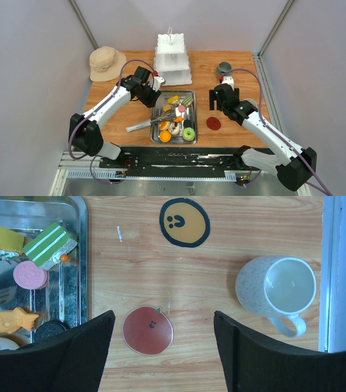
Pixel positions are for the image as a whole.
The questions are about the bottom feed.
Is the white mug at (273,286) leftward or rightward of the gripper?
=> I'd say right.
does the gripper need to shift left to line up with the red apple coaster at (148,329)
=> Yes.
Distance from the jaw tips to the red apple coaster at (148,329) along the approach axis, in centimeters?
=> Close to 6.3 cm.
